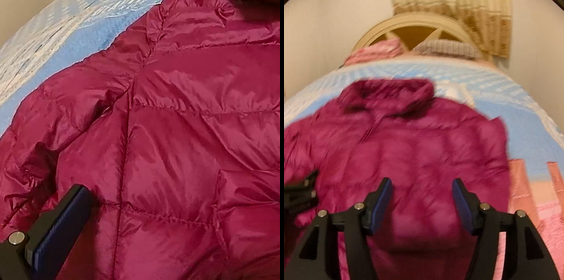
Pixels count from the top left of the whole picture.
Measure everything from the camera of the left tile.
Q1. distance the magenta puffer jacket located at (x=247, y=121) and the point at (x=185, y=181)
Answer in a sentence.
A1. The Euclidean distance from the magenta puffer jacket located at (x=247, y=121) to the point at (x=185, y=181) measures 42 millimeters.

Q2. distance the point at (x=141, y=48) and the point at (x=120, y=134)
Answer in a sentence.
A2. The Euclidean distance from the point at (x=141, y=48) to the point at (x=120, y=134) measures 100 millimeters.

Q3. distance the point at (x=249, y=118) and the point at (x=246, y=52)
Answer in a sentence.
A3. The Euclidean distance from the point at (x=249, y=118) to the point at (x=246, y=52) measures 63 millimeters.

Q4. distance the point at (x=183, y=271) and the point at (x=87, y=90)
Answer in a sentence.
A4. The Euclidean distance from the point at (x=183, y=271) to the point at (x=87, y=90) measures 133 millimeters.

Q5. Compared to the point at (x=249, y=118), how much farther from the lens is the point at (x=141, y=48)? Answer in a sentence.
A5. The extra depth of the point at (x=141, y=48) over the point at (x=249, y=118) is 89 millimeters.

